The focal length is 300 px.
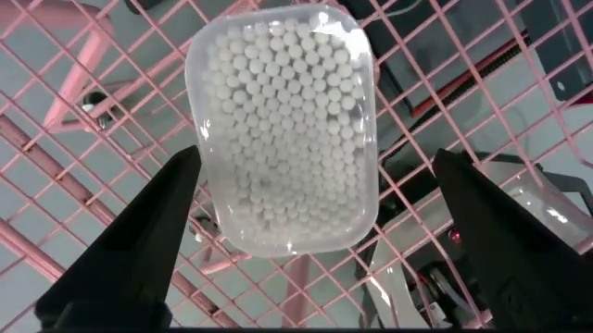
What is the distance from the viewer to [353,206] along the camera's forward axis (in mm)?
117

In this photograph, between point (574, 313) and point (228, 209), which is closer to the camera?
point (574, 313)

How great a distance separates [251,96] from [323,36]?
3.1cm

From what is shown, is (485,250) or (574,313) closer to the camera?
(574,313)

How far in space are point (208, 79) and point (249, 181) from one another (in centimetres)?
3.8

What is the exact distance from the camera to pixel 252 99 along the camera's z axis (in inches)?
4.04

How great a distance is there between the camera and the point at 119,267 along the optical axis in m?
0.074

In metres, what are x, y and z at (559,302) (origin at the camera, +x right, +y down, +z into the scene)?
(0.059, 0.029, 0.067)

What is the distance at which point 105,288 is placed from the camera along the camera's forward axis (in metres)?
0.069

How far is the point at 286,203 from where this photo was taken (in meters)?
0.115

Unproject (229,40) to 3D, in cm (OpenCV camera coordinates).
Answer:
(-2.1, -4.2, 9.8)

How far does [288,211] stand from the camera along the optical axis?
0.116m

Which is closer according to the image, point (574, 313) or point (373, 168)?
point (574, 313)

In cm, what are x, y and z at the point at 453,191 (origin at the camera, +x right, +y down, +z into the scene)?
(5.9, 0.8, 11.2)

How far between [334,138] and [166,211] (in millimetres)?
61

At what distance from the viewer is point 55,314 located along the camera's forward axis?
2.51 inches

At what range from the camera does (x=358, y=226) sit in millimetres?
119

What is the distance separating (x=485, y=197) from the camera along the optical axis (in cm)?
9.5

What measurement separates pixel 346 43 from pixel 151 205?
81 mm

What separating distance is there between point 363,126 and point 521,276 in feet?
0.205

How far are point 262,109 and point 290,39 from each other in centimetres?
2.4
